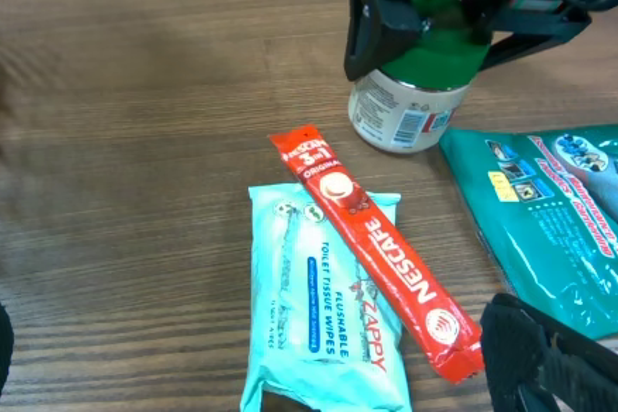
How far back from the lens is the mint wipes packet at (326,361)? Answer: 188 millimetres.
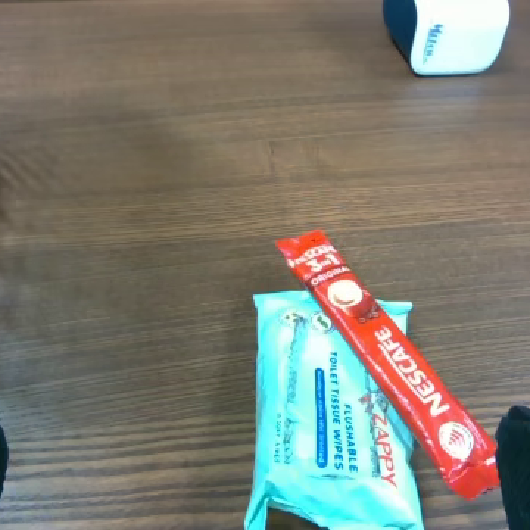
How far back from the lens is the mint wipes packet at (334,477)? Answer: 188 millimetres.
